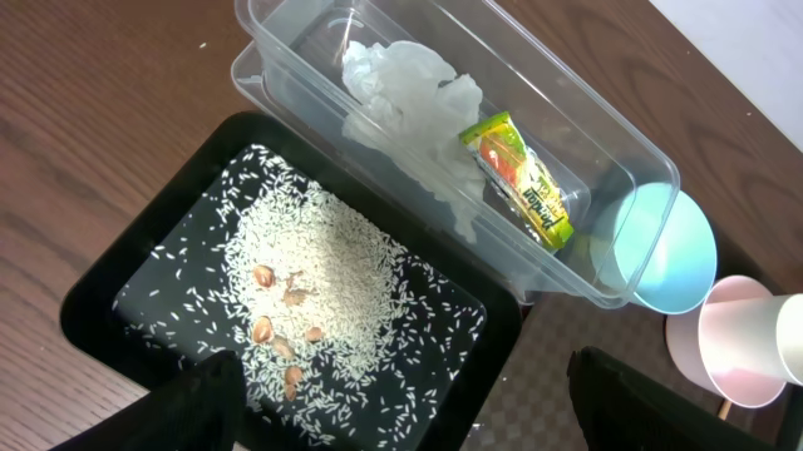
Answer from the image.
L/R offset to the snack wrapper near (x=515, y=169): 9.7 cm right
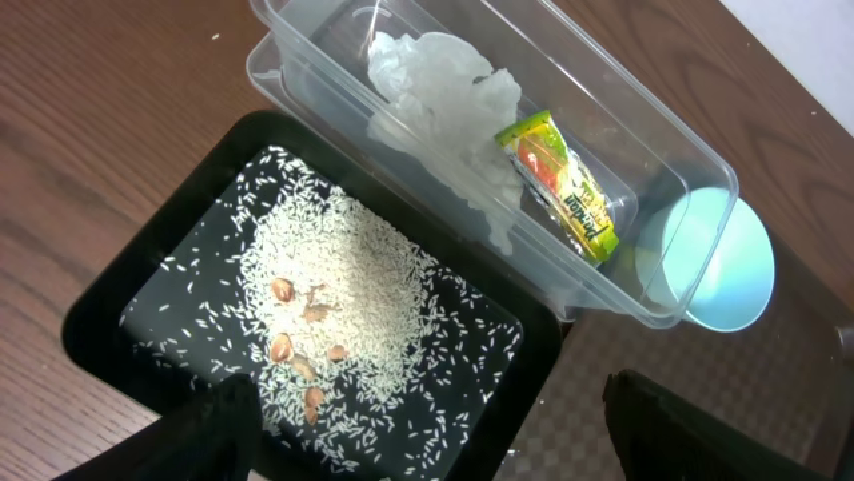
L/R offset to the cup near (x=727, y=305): 25.9 cm right
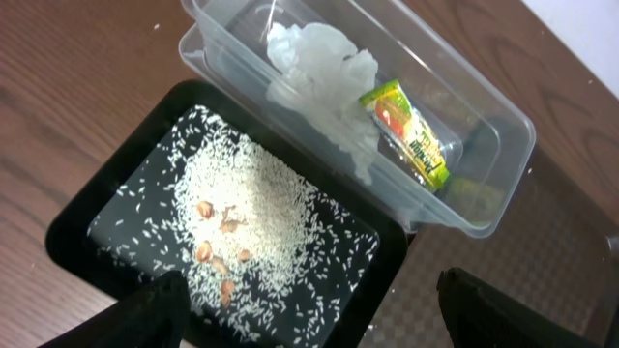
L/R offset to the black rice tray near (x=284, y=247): 2.7 cm left
